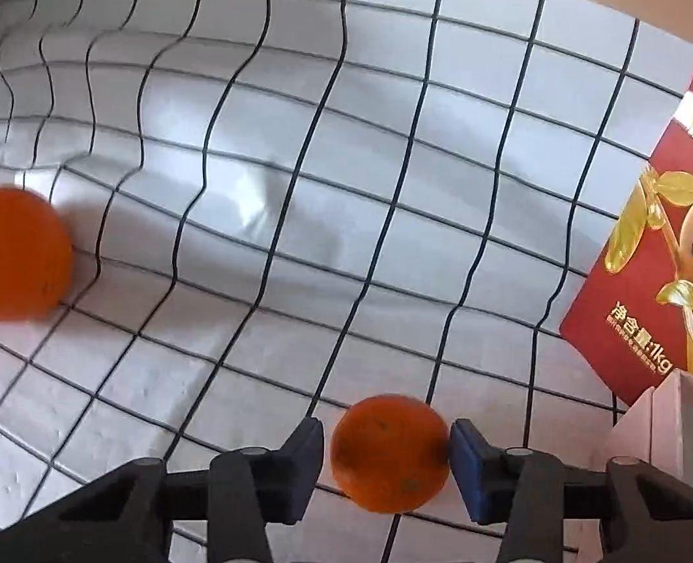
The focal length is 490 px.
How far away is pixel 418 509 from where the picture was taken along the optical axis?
0.573ft

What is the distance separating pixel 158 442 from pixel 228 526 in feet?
0.448

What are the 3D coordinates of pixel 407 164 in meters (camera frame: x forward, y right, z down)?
(0.229, 0.029, -0.056)

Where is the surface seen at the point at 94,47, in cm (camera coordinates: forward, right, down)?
(23.2, -14.7, -13.7)

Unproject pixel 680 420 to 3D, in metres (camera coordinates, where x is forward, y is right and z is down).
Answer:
(0.129, 0.110, 0.045)

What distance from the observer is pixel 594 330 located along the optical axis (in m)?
0.222

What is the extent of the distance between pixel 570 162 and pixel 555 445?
14.5 cm

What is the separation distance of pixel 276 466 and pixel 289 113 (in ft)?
0.575

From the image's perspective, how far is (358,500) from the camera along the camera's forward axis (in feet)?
0.523

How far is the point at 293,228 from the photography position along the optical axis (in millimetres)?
226

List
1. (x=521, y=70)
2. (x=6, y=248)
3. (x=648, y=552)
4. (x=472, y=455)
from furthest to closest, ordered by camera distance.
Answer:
(x=521, y=70)
(x=6, y=248)
(x=472, y=455)
(x=648, y=552)

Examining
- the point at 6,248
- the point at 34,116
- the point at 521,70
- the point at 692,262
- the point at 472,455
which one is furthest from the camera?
the point at 34,116

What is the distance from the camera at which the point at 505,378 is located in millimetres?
223

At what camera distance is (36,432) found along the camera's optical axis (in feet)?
0.592

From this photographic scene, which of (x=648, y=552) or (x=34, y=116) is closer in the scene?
(x=648, y=552)

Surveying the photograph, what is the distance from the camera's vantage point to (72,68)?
0.239 metres

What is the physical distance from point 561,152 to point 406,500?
0.188 meters

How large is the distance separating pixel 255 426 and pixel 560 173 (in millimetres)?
198

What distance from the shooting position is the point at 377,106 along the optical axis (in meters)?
0.241

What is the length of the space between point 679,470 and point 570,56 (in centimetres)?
18.8

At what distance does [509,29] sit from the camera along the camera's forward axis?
20.4 centimetres

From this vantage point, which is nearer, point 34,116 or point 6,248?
point 6,248
